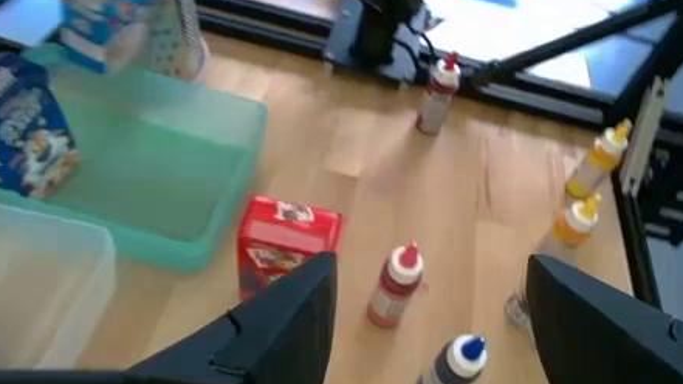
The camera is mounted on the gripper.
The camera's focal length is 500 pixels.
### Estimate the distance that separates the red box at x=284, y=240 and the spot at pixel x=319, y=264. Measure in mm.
Roughly 280 mm.

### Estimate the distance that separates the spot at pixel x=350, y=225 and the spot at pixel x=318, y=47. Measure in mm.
Roughly 287 mm.

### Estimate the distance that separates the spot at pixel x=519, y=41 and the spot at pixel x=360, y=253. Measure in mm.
Roughly 508 mm.

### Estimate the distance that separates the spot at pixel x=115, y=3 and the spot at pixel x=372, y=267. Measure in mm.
Roughly 328 mm.

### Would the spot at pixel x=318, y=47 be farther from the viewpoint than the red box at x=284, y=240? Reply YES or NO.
YES.

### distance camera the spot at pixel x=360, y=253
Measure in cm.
Roughly 52.0 cm.

